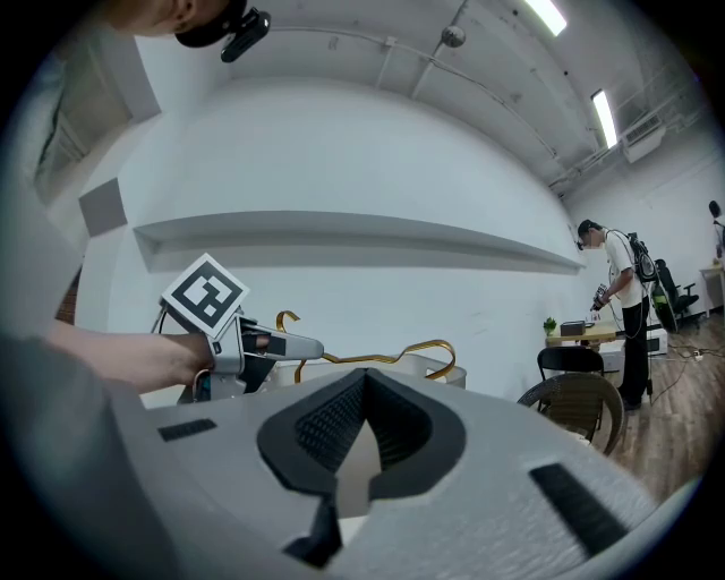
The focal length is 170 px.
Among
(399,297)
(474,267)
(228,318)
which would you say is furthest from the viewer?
(474,267)

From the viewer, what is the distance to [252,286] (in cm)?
59.5

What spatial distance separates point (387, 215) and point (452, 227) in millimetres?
343

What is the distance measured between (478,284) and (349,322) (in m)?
0.80

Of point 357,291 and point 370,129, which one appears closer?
point 357,291

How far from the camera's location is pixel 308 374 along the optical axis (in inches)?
15.27

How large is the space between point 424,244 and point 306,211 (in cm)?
60.5

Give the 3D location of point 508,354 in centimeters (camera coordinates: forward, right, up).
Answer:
(86.3, 92.8, -44.6)

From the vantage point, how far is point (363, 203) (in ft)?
2.06

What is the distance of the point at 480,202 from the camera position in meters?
0.88

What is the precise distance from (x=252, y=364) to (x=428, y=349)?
0.72m

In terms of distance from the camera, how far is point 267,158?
579 mm

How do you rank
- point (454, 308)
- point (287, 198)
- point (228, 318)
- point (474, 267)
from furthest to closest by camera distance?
point (474, 267) → point (454, 308) → point (287, 198) → point (228, 318)

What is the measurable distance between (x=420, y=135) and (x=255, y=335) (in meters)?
1.42

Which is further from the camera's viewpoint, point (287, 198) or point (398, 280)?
point (398, 280)

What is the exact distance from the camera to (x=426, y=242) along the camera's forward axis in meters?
0.87

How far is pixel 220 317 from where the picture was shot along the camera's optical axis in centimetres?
13.0

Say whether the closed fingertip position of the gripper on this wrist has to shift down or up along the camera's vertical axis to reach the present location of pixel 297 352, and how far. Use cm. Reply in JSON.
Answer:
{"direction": "down", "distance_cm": 3.3}

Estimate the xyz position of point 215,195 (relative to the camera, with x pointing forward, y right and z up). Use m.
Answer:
(0.483, -0.563, 0.340)

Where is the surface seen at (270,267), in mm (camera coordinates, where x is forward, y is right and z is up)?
(631, -374, 68)

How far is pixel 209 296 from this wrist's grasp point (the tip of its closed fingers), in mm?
148

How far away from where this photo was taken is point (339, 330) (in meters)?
0.65

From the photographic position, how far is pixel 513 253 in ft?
3.63

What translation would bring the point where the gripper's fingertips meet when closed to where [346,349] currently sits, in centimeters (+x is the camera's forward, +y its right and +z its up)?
(52.7, -6.2, -19.7)

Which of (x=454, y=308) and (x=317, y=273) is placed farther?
(x=454, y=308)

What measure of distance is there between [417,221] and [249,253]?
0.71m

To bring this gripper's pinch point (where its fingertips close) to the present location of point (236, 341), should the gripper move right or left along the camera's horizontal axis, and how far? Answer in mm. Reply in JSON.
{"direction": "left", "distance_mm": 114}
